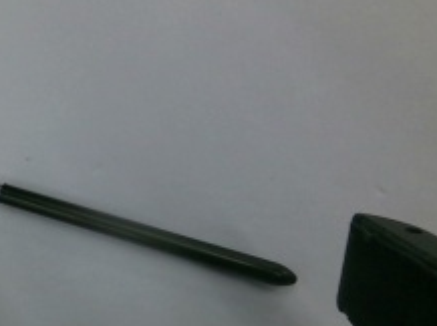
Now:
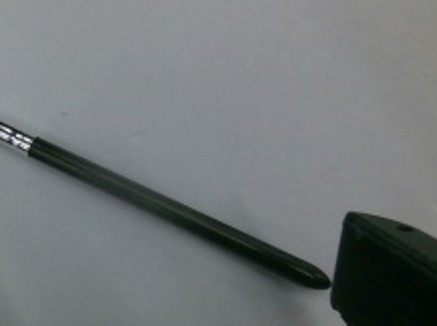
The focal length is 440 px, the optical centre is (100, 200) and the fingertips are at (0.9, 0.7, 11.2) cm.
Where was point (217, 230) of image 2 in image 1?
[183, 244]
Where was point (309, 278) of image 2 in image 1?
[277, 277]
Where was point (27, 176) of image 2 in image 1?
out of view
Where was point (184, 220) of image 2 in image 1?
[150, 239]
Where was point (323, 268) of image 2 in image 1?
[288, 265]
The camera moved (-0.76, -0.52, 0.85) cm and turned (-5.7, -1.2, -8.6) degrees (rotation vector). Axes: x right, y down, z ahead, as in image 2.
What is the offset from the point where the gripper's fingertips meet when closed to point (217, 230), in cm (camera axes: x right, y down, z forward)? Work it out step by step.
Same point in image 1: (183, 244)
Lens distortion: small
With the camera's turn undone = (183, 244) rotated by (5.7, 1.2, 8.6) degrees = (188, 213)
Disparity in x = 188 - 217 = -29 px
Pixels from centre = 188 - 100 = 88 px
Depth = (focal length * move right - pixels from centre * move ahead) / disparity = (440 * (-0.76) - 88 * 0.85) / (-29) = (-334.4 - 74.8) / (-29) = -409.2 / (-29) = 14.1 cm
Right of the camera = (x - centre x) * depth / focal length = (217 - 100) * 14.1 / 440 = 3.7 cm
Down from the camera = (y - centre y) * depth / focal length = (230 - 200) * 14.1 / 440 = 1.0 cm
Offset = (right, down, depth) - fingertips = (3.7, 1.0, 14.1) - (0.9, 0.7, 11.2) = (2.8, 0.3, 2.9) cm
Is that point where the fingertips would close? no
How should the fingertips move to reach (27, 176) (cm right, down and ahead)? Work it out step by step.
Same point in image 1: out of view, so can't triangulate
Depth ≈ 15.4 cm
Right of the camera = (x - centre x) * depth / focal length = (27 - 100) * 15.4 / 440 = -2.6 cm
Down from the camera = (y - centre y) * depth / focal length = (176 - 200) * 15.4 / 440 = -0.8 cm
Offset = (right, down, depth) - fingertips = (-2.6, -0.8, 15.4) - (0.9, 0.7, 11.2) = (-3.5, -1.5, 4.2) cm
Is that point where the fingertips would close? no
